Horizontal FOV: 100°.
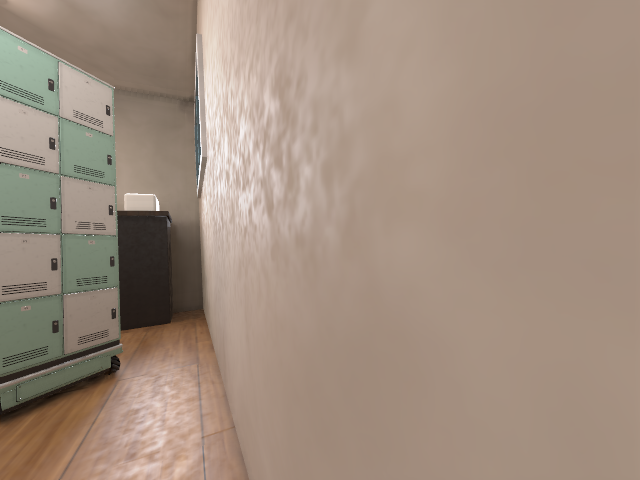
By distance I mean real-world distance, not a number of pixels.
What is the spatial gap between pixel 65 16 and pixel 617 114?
3.55 metres

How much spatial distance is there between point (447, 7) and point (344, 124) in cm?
10.7

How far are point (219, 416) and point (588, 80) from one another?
1326mm

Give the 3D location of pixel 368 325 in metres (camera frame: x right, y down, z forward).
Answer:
(0.039, 0.068, 0.213)

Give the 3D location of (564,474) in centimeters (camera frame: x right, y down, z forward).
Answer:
(9.4, 9.0, 10.2)

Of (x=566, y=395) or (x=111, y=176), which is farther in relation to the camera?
(x=111, y=176)

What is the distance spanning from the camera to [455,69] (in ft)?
0.45

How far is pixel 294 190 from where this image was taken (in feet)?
1.15

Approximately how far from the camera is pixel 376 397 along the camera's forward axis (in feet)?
0.68

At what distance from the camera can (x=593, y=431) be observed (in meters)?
0.09

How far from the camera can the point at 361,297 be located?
0.22m

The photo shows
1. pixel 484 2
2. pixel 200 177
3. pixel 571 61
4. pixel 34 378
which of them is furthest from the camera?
pixel 200 177

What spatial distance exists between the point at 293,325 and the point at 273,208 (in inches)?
7.40

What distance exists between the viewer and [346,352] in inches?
9.67

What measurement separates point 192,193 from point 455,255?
3.76 metres

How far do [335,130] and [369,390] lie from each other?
0.746ft

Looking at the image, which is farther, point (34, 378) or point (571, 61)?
point (34, 378)

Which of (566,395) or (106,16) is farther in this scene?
(106,16)

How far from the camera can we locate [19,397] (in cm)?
115.0

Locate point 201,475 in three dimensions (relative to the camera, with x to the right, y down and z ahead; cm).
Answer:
(-34.5, 68.6, 77.8)

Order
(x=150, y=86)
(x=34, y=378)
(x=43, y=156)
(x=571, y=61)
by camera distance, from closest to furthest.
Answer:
(x=571, y=61)
(x=34, y=378)
(x=43, y=156)
(x=150, y=86)

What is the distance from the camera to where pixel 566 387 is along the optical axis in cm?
10.1

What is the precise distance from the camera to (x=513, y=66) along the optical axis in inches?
4.46
